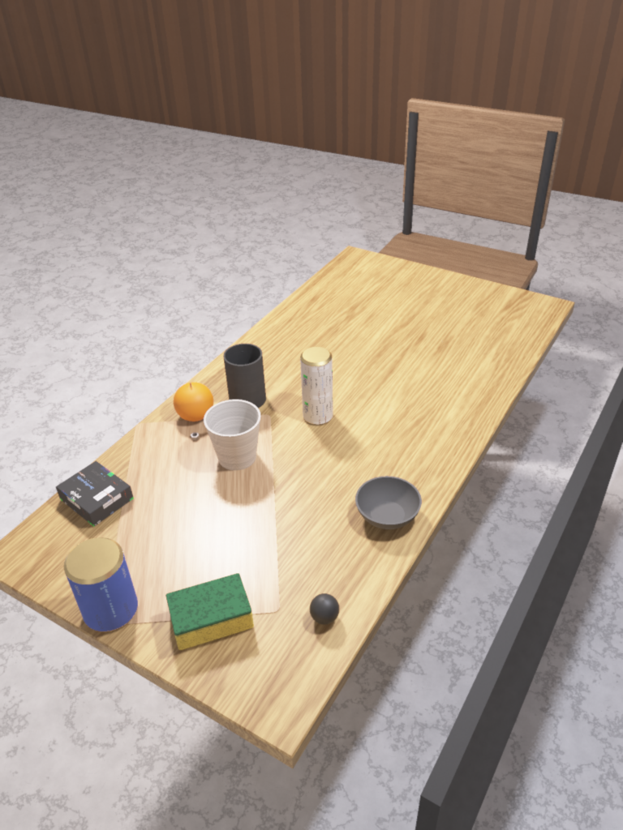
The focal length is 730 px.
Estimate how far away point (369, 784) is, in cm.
143.0
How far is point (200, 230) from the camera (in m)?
3.32
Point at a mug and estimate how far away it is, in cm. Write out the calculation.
Pixel: (245, 376)
Edges: (226, 377), (264, 374)
Size in the image = sqrt((264 - 226)**2 + (377 - 374)**2) = 38 px
Real size ~ 6.5 cm
Distance from the camera = focal length * real size / size in the image = 730 * 6.5 / 38 = 124.9 cm
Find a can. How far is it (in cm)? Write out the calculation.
Pixel: (316, 385)
Edges: (316, 347), (316, 424)
Size in the image = 424 - 347 = 77 px
Real size ~ 13.8 cm
Distance from the camera = focal length * real size / size in the image = 730 * 13.8 / 77 = 130.8 cm
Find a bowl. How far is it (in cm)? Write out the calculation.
Pixel: (388, 502)
Edges: (355, 502), (421, 502)
Size in the image = 421 - 355 = 66 px
Real size ~ 9.8 cm
Distance from the camera = focal length * real size / size in the image = 730 * 9.8 / 66 = 108.4 cm
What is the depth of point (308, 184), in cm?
368.7
